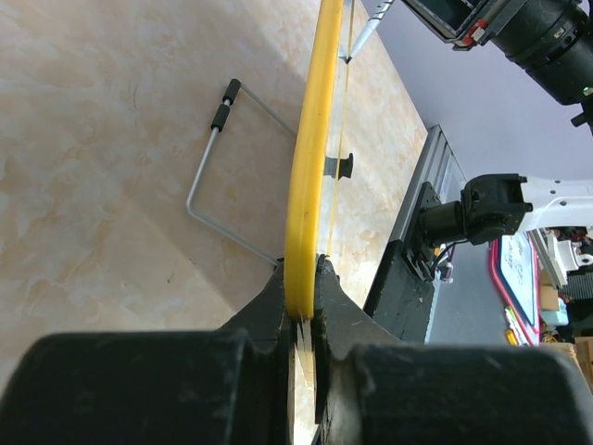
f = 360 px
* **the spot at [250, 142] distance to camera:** 34.7 centimetres.
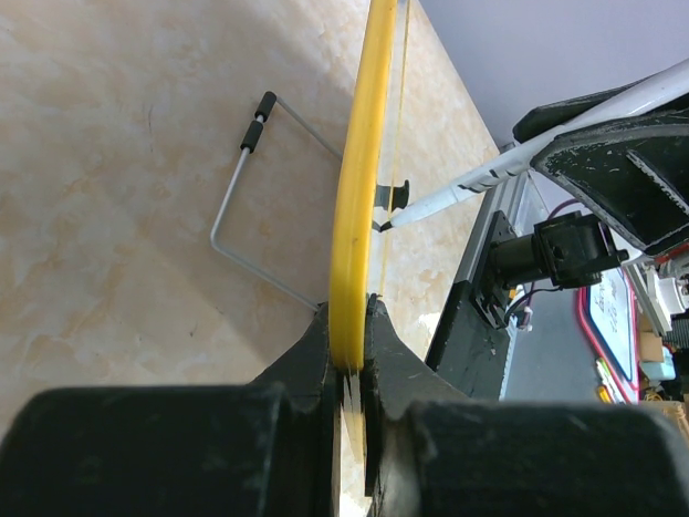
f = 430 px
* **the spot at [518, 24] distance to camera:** 65.1 centimetres.
